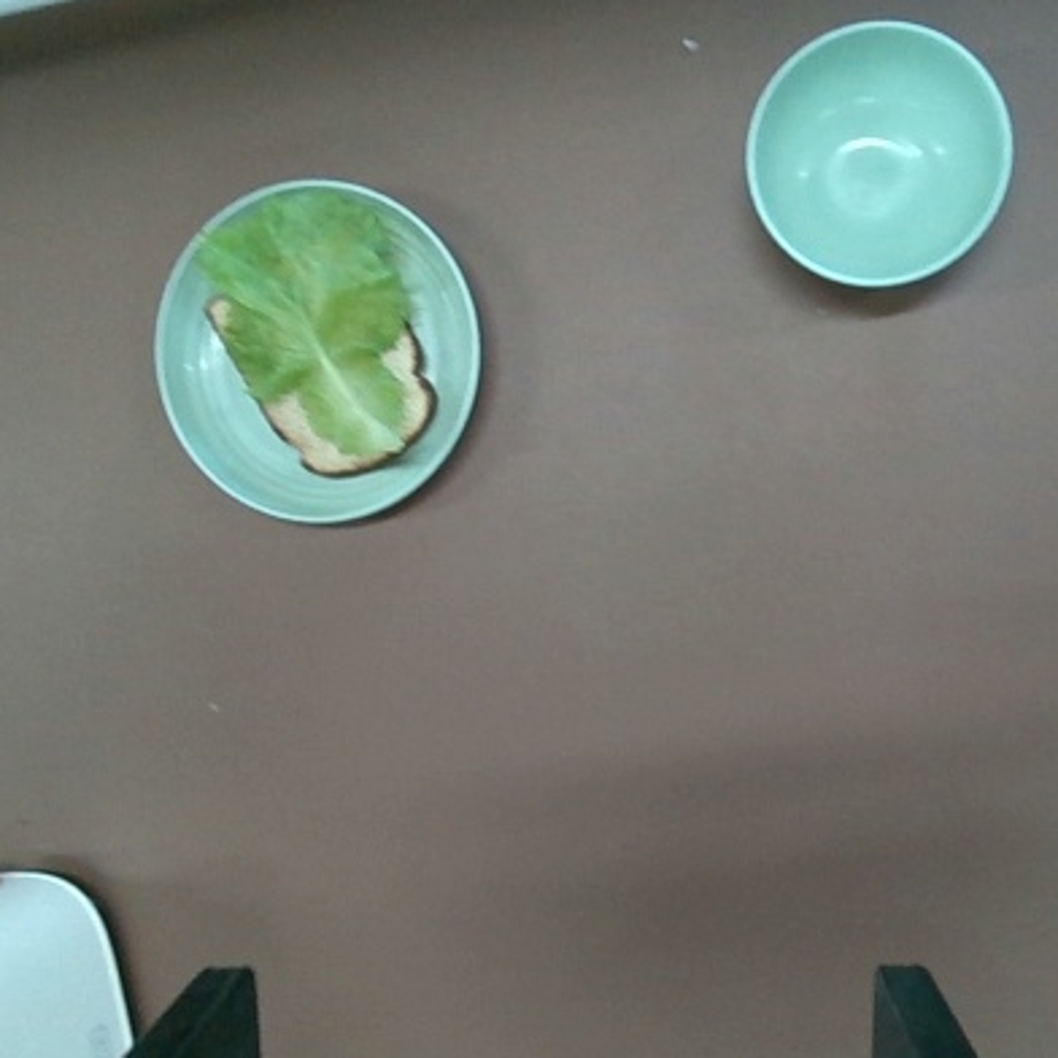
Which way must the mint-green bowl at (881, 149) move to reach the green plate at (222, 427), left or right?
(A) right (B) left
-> (B)
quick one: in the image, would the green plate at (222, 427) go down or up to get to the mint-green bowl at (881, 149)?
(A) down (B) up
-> (B)
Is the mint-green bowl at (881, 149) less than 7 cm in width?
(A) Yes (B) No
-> (B)
